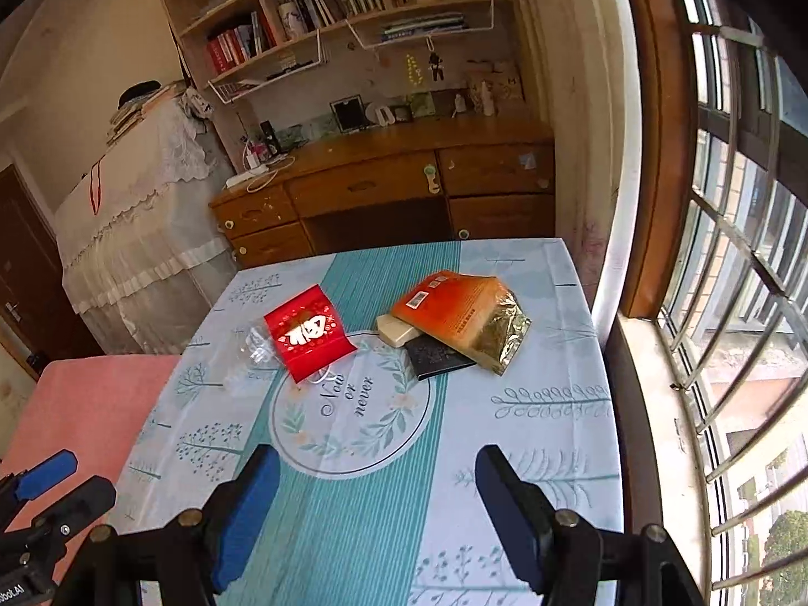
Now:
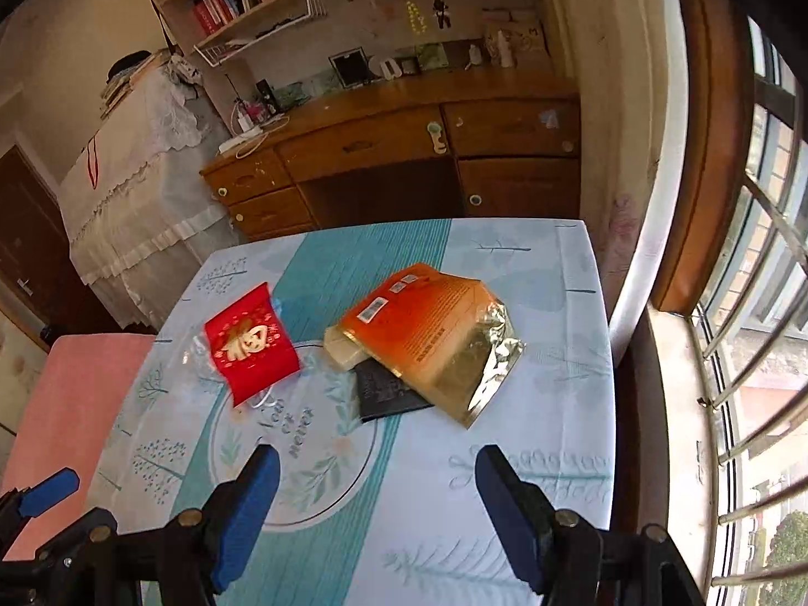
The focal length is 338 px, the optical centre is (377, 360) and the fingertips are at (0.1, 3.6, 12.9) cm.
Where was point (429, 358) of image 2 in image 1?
[465, 330]
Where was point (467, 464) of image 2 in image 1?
[505, 401]
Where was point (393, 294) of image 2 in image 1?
[431, 288]
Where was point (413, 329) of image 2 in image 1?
[451, 311]
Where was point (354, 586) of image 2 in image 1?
[431, 507]
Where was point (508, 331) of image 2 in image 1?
[518, 311]
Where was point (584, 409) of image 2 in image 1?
[580, 358]
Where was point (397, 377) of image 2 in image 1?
[444, 345]
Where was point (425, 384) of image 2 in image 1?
[466, 348]
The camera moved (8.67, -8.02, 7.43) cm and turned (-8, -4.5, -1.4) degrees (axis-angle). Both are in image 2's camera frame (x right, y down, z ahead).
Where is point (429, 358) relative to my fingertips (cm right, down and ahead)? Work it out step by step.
Match in image 1: (465, 330)
Lens distortion: small
With the camera's turn undone = (465, 330) rotated by (8, 4.5, 1.4) degrees = (498, 283)
Shift in y = 283 - 358 = -75 px
Pixels from centre = 283 - 360 = -77 px
Depth = (focal length * move down - pixels from centre * move ahead) / shift = (338 * (-8.02) - (-77) * 7.43) / (-75) = (-2710.76 - (-572.11)) / (-75) = -2138.65 / (-75) = 28.5 cm
Right of the camera = (x - centre x) * depth / focal length = (429 - 377) * 28.5 / 338 = 4.4 cm
Down from the camera = (y - centre y) * depth / focal length = (358 - 360) * 28.5 / 338 = -0.2 cm
From the fingertips = (right, down, depth) - fingertips = (4.4, -0.2, 28.5) - (0.1, 3.6, 12.9) = (4.3, -3.8, 15.6) cm
Between the fingers? no
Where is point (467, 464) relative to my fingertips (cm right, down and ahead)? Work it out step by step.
Match in image 1: (505, 401)
Lens distortion: small
With the camera's turn undone = (505, 401) rotated by (8, 4.5, 1.4) degrees = (535, 358)
Shift in y = 358 - 464 = -106 px
Pixels from centre = 358 - 360 = -2 px
Depth = (focal length * move down - pixels from centre * move ahead) / shift = (338 * (-8.02) - (-2) * 7.43) / (-106) = (-2710.76 - (-14.86)) / (-106) = -2695.9 / (-106) = 25.4 cm
Right of the camera ~ 7.2 cm
Down from the camera ~ 8.3 cm
From the fingertips = (right, down, depth) - fingertips = (7.2, 8.3, 25.4) - (0.1, 3.6, 12.9) = (7.1, 4.7, 12.5) cm
Between the fingers? no
